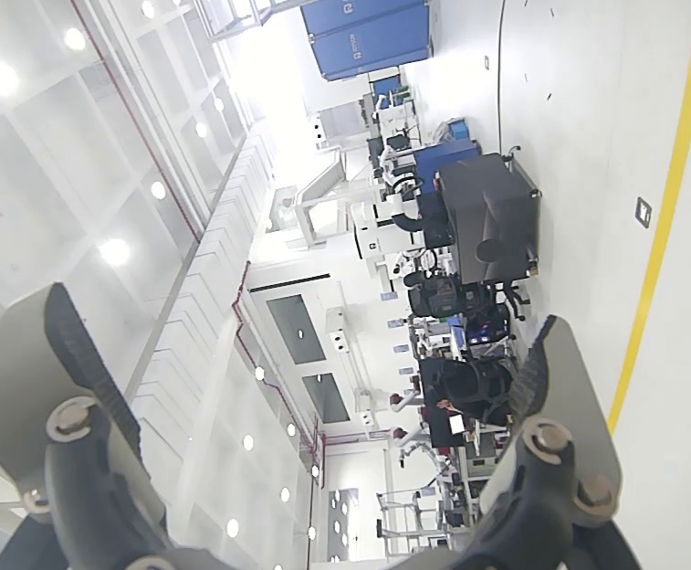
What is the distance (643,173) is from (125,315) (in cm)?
559.6

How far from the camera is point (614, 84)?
5.787ft

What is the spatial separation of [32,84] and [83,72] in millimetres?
880

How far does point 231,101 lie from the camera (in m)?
7.466

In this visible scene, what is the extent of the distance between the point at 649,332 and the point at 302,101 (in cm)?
713.5

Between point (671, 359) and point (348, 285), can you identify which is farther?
point (348, 285)

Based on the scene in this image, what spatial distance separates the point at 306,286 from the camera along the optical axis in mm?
6996

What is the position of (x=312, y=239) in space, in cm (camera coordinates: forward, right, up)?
(700.3, -52.8, 71.8)

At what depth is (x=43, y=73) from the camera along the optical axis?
4587 millimetres

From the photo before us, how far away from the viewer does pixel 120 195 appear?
5521 mm

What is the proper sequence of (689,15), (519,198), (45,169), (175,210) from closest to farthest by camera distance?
(689,15) < (519,198) < (45,169) < (175,210)

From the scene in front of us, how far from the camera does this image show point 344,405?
7758 mm

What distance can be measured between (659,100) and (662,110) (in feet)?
0.132

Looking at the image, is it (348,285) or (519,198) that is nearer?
(519,198)

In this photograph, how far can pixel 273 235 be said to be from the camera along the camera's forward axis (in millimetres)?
7283

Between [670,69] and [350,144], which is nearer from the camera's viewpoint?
[670,69]

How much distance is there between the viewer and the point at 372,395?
7689 mm

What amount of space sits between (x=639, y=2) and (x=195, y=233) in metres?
5.939

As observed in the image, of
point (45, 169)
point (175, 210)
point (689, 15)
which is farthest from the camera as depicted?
point (175, 210)

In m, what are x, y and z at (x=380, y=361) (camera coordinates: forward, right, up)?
(7.487, 0.588, -1.302)

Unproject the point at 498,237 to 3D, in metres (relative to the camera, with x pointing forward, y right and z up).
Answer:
(3.155, 1.083, 0.337)

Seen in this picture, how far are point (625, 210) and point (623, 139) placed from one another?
0.295 metres

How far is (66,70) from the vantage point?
4.860 m
